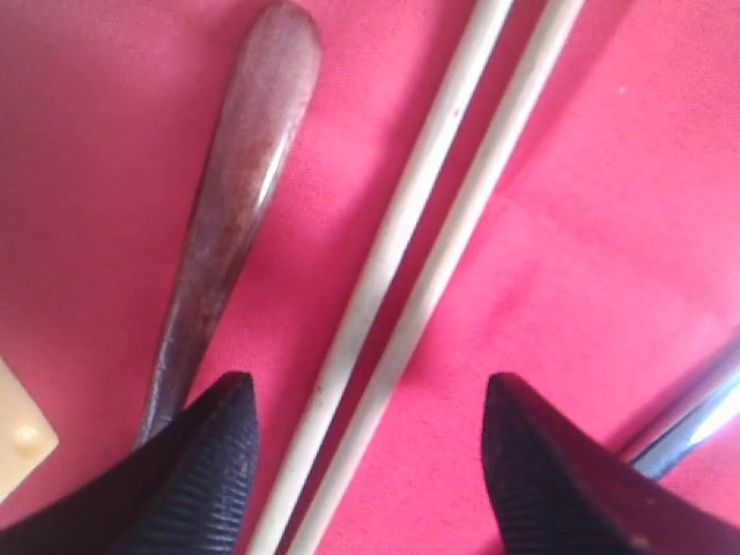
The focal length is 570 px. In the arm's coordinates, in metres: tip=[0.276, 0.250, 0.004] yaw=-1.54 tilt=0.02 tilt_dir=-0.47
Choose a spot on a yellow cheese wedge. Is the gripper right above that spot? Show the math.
Yellow cheese wedge: pixel (29, 438)
Going straight down, the gripper lands at: (373, 382)
Gap right in the picture ~ -0.077 m
Gap up in the picture ~ -0.013 m
Picture right, in the arm's axes = (cos(yaw), sin(yaw)) = (cos(-1.54), sin(-1.54)) = (0.031, -1.000)
Picture up, in the arm's axes = (-sin(yaw), cos(yaw)) = (1.000, 0.031)
Move = gap right * picture right + gap up * picture up = -0.077 * (0.031, -1.000) + (-0.013) * (1.000, 0.031) = (-0.015, 0.077) m
New position = tip + move = (0.276, 0.250) + (-0.015, 0.077) = (0.261, 0.327) m
Distance to move = sqrt((-0.015)**2 + 0.077**2) = 0.078 m
Lined up (within 0.02 m)? 0.078 >= 0.02, so no
